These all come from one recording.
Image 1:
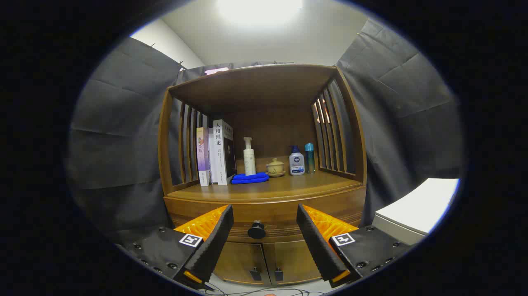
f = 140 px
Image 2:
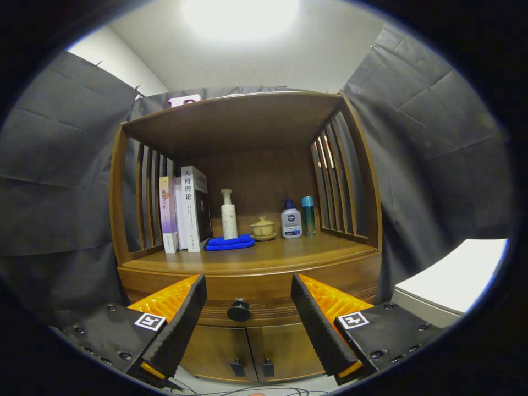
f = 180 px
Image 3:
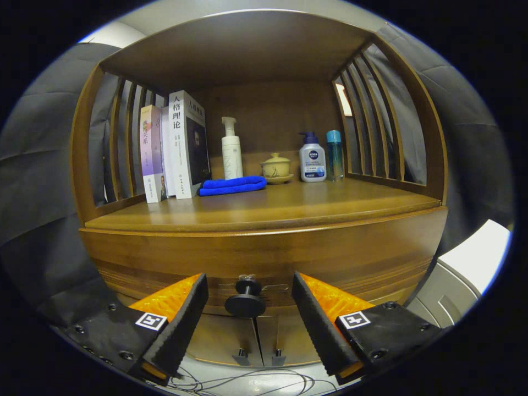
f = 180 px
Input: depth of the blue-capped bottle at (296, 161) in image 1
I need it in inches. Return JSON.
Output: {"answer_in": 21.6}
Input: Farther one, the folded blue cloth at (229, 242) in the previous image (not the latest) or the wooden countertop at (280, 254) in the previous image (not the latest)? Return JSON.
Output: {"answer": "folded blue cloth"}
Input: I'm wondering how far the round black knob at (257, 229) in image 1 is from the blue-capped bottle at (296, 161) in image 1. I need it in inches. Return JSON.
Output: {"answer_in": 14.9}
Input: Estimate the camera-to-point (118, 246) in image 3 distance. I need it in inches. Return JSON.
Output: {"answer_in": 6.3}
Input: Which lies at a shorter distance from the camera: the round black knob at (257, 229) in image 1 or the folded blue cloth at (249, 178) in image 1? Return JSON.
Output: {"answer": "round black knob"}
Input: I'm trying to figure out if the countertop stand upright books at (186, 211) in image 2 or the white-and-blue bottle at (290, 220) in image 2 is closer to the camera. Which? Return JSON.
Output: {"answer": "countertop stand upright books"}
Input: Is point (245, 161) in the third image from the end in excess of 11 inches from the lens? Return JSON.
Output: {"answer": true}
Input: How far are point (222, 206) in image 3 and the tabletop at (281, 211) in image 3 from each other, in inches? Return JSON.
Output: {"answer_in": 3.4}
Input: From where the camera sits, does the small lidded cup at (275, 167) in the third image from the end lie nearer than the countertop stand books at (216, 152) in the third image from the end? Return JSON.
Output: {"answer": false}
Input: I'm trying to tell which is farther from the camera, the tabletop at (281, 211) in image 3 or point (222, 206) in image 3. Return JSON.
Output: {"answer": "point (222, 206) in image 3"}
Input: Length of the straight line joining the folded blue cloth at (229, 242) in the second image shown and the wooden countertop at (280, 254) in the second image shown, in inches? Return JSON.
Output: {"answer_in": 6.1}
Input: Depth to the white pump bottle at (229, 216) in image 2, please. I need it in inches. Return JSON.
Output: {"answer_in": 21.1}
